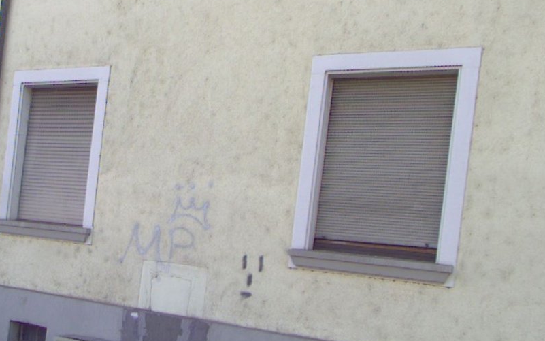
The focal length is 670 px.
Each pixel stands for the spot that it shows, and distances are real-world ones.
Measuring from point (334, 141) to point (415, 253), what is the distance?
1340mm

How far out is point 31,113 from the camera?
864cm

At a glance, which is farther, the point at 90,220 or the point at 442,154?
the point at 90,220

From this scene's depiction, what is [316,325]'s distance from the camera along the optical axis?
6799 mm

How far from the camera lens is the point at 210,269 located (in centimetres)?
728

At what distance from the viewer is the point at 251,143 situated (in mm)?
7346

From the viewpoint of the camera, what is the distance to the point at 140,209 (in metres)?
7.69

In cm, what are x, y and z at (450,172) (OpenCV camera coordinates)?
(158, 4, 667)

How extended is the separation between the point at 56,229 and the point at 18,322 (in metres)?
1.29

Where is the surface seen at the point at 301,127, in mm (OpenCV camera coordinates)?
(263, -409, 7185)

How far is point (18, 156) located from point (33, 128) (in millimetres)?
416

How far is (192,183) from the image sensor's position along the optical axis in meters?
7.51

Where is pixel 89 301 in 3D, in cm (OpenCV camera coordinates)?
(-216, 148, 768)

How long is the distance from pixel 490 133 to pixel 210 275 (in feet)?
9.74

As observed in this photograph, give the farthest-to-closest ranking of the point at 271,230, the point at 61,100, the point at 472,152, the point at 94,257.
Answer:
the point at 61,100, the point at 94,257, the point at 271,230, the point at 472,152

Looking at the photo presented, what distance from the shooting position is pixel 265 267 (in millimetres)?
7063

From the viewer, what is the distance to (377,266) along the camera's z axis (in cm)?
658

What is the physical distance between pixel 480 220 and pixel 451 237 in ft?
0.88

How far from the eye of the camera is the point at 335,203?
710 cm

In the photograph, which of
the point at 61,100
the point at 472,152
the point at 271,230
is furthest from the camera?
the point at 61,100

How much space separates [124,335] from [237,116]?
2.68m

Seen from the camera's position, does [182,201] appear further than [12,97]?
No

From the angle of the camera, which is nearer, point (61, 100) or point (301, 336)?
point (301, 336)
